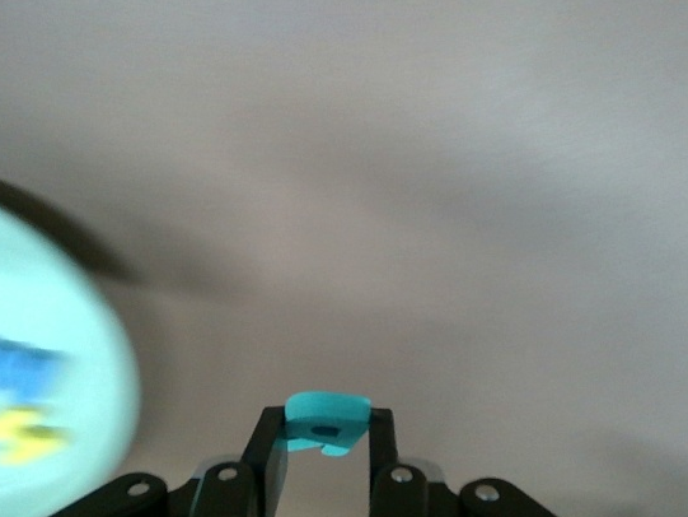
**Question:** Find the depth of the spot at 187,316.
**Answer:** Roughly 25.4 cm

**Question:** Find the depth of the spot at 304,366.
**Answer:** Roughly 27.3 cm

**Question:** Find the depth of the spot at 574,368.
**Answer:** Roughly 29.6 cm

